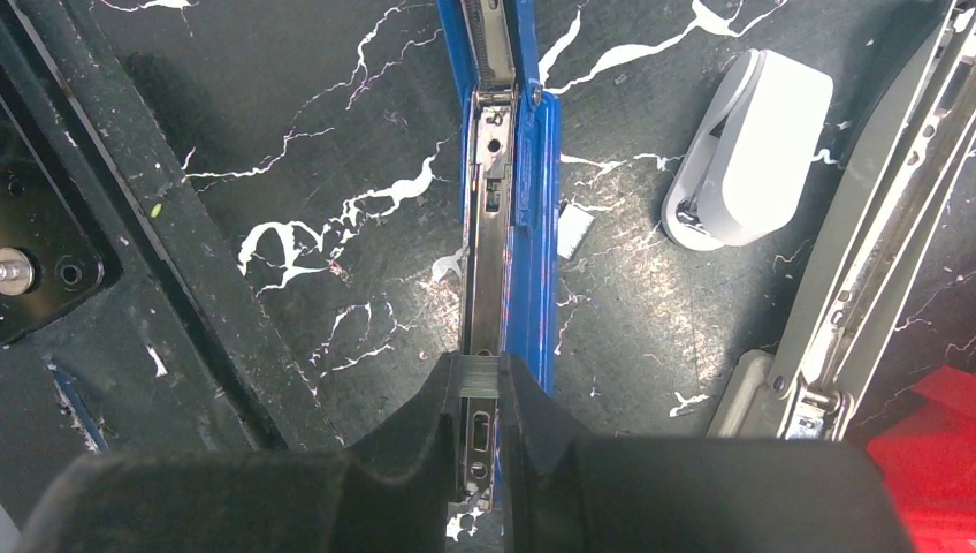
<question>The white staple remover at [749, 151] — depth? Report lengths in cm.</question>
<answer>approximately 14.0 cm</answer>
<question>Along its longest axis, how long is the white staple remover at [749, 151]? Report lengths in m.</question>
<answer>approximately 0.064 m</answer>
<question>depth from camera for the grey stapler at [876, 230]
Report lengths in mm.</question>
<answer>approximately 159 mm</answer>
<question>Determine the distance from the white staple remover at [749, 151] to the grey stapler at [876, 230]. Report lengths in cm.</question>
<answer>approximately 5.8 cm</answer>
